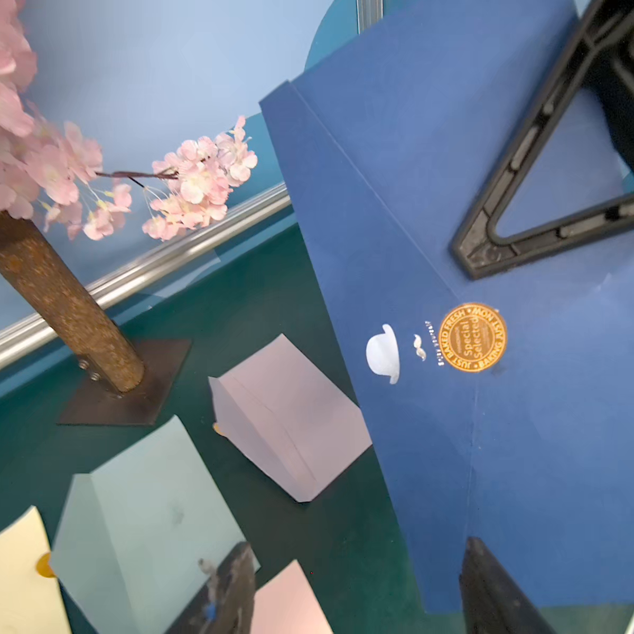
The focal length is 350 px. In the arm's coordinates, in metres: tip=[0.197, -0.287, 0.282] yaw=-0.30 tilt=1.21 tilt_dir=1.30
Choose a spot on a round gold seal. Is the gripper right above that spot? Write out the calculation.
Round gold seal: at (471, 333)
Going straight down, the gripper lands: below the image
Offset right in the image ≈ 0.044 m
Offset up in the image ≈ 0.065 m
Image right, in the arm's axes = (cos(yaw), sin(yaw)) = (cos(-0.30), sin(-0.30)) = (0.955, -0.296)
Image up, in the arm's axes = (-sin(yaw), cos(yaw)) = (0.296, 0.955)
Move = offset right × image right + offset up × image up = 0.044 × (0.955, -0.296) + 0.065 × (0.296, 0.955) = (0.061, 0.049) m
Goal = tip + move = (0.197, -0.287) + (0.061, 0.049) = (0.258, -0.238) m
Distance to move = √(0.061² + 0.049²) = 0.078 m
Lined up (within 0.02 m)? 0.078 ≥ 0.02, so no
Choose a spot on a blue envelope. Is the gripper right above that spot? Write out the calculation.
Blue envelope: at (534, 454)
Going straight down, the gripper lands: below the image
Offset right in the image ≈ 0.064 m
Offset up in the image ≈ 0.033 m
Image right, in the arm's axes = (cos(yaw), sin(yaw)) = (cos(-0.30), sin(-0.30)) = (0.955, -0.296)
Image up, in the arm's axes = (-sin(yaw), cos(yaw)) = (0.296, 0.955)
Move = offset right × image right + offset up × image up = 0.064 × (0.955, -0.296) + 0.033 × (0.296, 0.955) = (0.071, 0.013) m
Goal = tip + move = (0.197, -0.287) + (0.071, 0.013) = (0.268, -0.274) m
Distance to move = √(0.071² + 0.013²) = 0.072 m
Lined up (within 0.02 m)? 0.072 ≥ 0.02, so no
